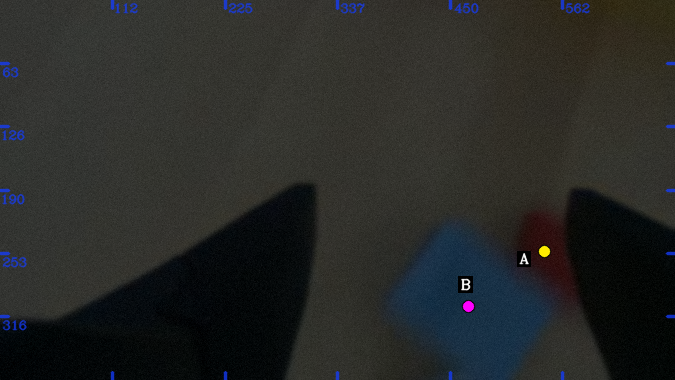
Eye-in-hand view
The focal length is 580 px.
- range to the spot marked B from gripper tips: 135 millimeters
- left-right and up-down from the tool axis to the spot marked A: right: 63 millimeters, down: 96 millimeters
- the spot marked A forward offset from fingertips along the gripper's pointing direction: 130 millimeters
